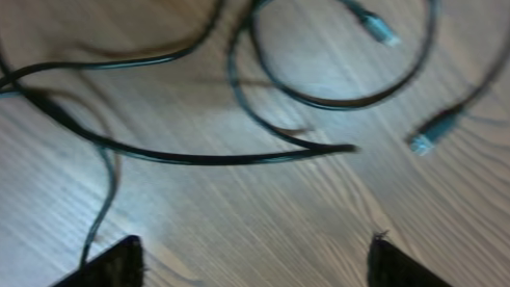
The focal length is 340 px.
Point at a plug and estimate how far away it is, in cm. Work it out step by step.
Location: (433, 130)
Edges: (413, 151), (457, 107)
Size in pixels = √((457 − 413)² + (151 − 107)²) = 62 px
Physical size ≈ 4.8 cm
Distance = focal length × physical size / size in pixels = 340 × 4.8 / 62 = 26.3 cm
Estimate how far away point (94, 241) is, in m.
0.274
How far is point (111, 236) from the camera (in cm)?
27.4
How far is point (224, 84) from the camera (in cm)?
24.4
